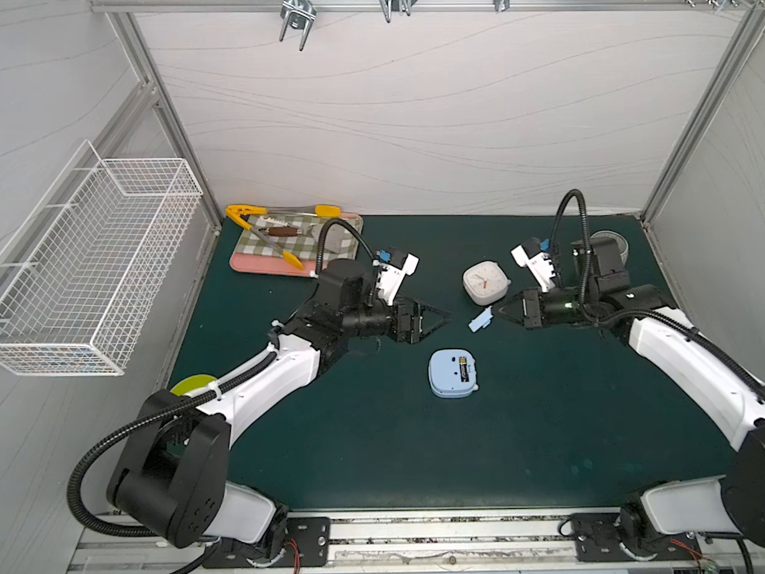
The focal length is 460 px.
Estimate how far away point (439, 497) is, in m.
0.796
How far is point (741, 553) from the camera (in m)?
0.720
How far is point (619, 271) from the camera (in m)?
0.655
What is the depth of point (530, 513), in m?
0.785
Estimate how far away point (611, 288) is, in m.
0.653
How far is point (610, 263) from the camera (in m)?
0.663
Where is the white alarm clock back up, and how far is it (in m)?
(487, 281), 1.063 m
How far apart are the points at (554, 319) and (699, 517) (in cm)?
30.6
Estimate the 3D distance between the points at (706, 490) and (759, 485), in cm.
11.7
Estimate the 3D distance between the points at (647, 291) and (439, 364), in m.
0.440
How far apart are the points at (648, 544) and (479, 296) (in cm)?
53.8
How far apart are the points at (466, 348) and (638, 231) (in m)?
0.629
